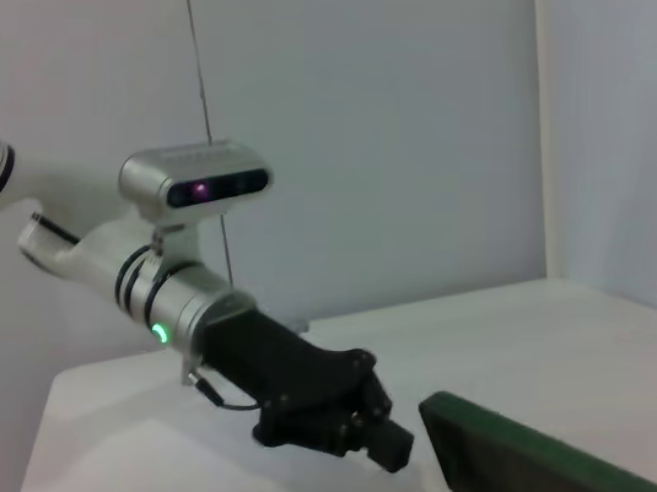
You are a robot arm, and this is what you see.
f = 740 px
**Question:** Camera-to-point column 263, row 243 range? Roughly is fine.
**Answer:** 84 cm

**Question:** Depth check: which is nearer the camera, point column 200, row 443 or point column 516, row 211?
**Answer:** Point column 200, row 443

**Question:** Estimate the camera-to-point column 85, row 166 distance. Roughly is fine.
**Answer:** 76 cm

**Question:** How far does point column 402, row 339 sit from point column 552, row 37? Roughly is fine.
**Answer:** 39 cm

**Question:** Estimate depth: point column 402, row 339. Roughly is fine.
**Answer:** 77 cm

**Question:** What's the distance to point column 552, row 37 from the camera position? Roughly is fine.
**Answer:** 87 cm

